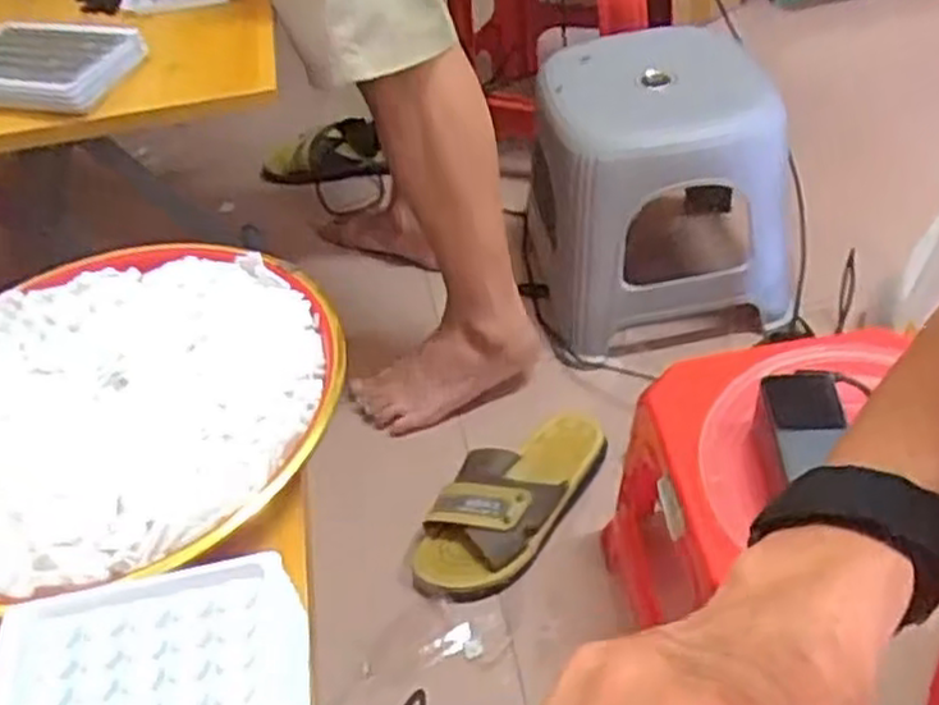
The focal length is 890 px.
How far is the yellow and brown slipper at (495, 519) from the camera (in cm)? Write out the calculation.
Edge pixels: (569, 414), (438, 598)
Physical size parallel to the image plane ≈ 24.3 cm
Size in pixels = √((569 - 438)² + (598 - 414)²) = 226 px
Depth = focal length · physical size / size in pixels = 890 · 24.3 / 226 = 95.7 cm
